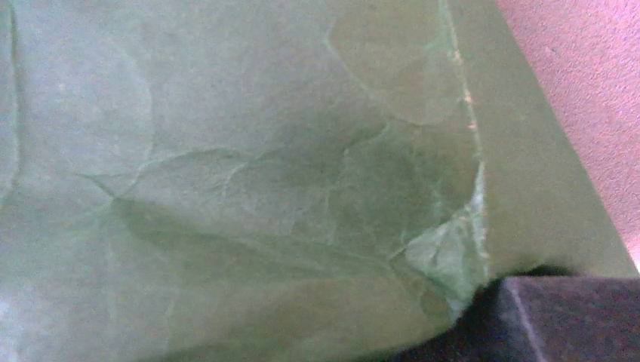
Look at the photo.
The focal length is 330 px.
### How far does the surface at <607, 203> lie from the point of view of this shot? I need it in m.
The depth is 0.107 meters.

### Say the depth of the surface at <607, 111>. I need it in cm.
9.8 centimeters from the camera.

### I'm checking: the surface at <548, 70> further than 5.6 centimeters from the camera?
yep

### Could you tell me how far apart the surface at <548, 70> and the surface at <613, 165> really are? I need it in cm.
I'd say 3.7 centimeters.

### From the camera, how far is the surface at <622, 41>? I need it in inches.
3.5 inches.

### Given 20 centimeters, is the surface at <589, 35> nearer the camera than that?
yep

